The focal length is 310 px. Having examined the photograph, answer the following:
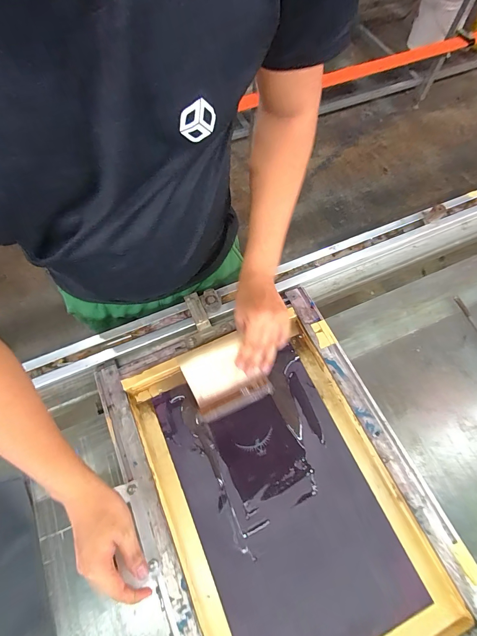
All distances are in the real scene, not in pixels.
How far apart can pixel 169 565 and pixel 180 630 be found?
0.068 meters

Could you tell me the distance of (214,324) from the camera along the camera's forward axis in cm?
55.3

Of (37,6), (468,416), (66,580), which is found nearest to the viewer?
(37,6)

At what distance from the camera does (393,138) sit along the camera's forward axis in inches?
71.11

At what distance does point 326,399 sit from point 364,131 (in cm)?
195.8

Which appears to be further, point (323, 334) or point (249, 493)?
point (323, 334)

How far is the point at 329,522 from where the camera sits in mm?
458

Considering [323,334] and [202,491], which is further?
[323,334]

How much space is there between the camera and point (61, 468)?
1.172 feet

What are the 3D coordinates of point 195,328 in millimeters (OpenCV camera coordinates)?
(-75, 18, 554)

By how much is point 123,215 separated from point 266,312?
0.228 meters

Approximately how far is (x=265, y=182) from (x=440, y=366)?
0.433 meters

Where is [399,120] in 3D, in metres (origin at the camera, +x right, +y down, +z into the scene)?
(0.929, -1.136, 1.812)

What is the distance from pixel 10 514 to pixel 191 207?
510 mm

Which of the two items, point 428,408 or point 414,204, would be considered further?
point 414,204

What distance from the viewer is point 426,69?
176.4 cm

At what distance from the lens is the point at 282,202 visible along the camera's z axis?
0.439 metres

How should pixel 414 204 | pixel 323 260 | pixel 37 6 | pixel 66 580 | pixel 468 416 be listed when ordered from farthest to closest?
1. pixel 414 204
2. pixel 323 260
3. pixel 468 416
4. pixel 66 580
5. pixel 37 6

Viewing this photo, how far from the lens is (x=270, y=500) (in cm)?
47.0

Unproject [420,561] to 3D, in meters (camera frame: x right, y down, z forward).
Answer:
(0.251, 0.336, 0.433)

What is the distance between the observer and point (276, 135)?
1.295 feet

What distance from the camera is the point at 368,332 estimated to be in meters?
0.577

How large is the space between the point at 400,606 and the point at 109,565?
37.5cm
